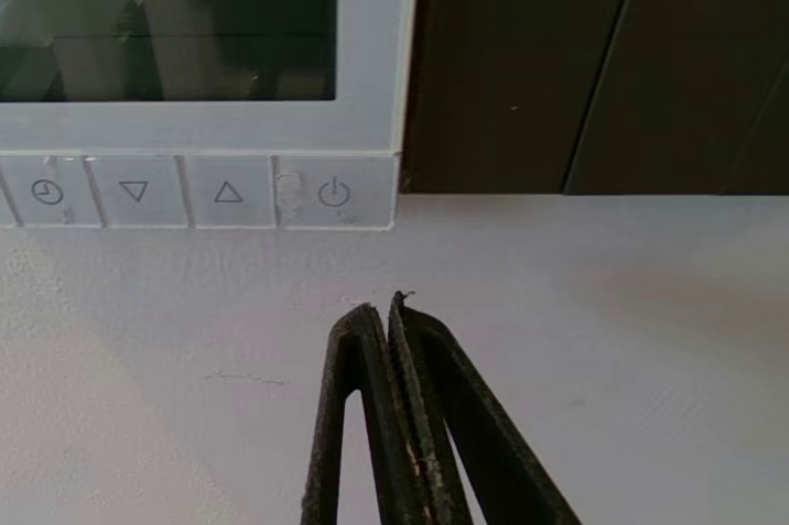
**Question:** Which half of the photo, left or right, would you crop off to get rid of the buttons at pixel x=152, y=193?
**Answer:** left

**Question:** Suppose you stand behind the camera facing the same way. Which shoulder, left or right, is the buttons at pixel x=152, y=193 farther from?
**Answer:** right

